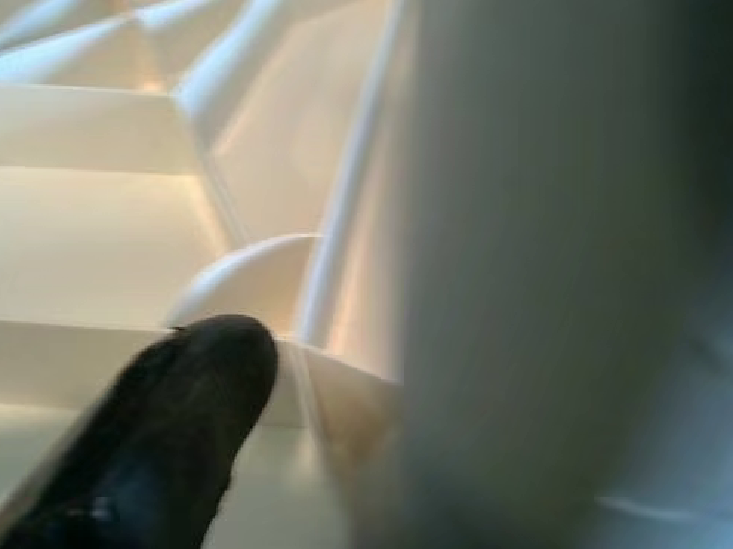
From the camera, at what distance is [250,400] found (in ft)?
0.29

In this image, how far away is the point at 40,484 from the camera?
0.214ft

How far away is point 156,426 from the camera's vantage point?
0.07 m

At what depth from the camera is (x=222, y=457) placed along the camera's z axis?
0.256ft

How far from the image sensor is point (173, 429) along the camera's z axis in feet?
0.23

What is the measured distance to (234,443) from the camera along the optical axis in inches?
3.24

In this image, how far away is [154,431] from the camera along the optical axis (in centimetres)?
6.9

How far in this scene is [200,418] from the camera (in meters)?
0.07
